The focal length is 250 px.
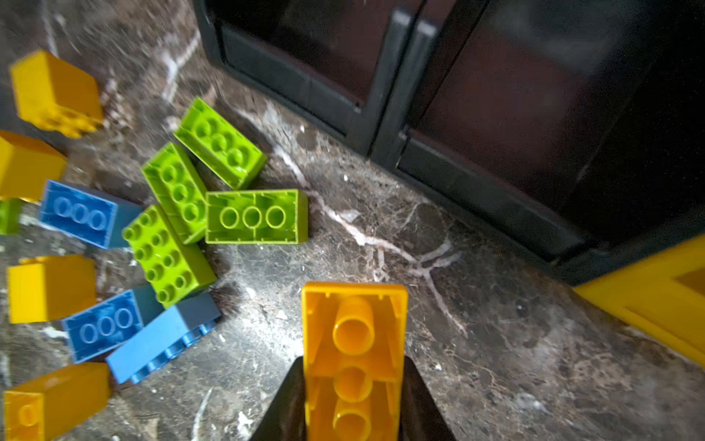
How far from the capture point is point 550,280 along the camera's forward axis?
151 mm

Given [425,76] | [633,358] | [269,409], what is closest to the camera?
[269,409]

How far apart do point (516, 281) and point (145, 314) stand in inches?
9.83

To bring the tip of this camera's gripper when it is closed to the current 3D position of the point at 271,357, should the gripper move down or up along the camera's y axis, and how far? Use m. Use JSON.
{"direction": "down", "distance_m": 0.037}

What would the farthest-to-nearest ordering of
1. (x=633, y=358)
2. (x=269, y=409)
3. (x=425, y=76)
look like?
(x=633, y=358), (x=425, y=76), (x=269, y=409)

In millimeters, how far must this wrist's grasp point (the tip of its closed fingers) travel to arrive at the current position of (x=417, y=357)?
88

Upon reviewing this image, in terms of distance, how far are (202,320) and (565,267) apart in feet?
0.70

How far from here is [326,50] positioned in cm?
17.1

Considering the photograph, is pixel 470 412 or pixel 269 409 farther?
pixel 470 412

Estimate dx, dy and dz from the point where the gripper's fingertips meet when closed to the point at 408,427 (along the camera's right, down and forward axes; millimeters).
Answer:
(16, -2, -30)

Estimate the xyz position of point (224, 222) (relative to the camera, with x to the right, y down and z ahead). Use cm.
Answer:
(-8.3, -0.4, 16.2)

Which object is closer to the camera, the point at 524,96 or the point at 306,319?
the point at 306,319

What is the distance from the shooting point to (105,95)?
0.20 meters

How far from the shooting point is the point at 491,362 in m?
0.16

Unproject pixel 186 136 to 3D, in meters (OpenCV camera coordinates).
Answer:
(-0.120, -0.063, 0.181)

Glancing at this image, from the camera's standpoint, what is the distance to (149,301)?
0.585 ft

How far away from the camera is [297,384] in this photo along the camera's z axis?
0.07m

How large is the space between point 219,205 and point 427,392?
0.16 meters

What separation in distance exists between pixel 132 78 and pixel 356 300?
0.840 ft

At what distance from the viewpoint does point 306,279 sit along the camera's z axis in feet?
0.57

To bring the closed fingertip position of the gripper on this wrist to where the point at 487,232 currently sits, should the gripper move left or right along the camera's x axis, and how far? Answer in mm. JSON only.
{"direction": "right", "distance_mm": 74}

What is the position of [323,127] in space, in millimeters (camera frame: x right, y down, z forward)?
(-15, -54, 141)

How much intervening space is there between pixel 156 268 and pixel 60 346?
13.7 cm

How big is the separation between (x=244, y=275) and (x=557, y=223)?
0.19m

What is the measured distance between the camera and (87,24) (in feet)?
0.68

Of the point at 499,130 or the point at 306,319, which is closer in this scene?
the point at 306,319

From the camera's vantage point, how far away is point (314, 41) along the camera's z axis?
0.564ft
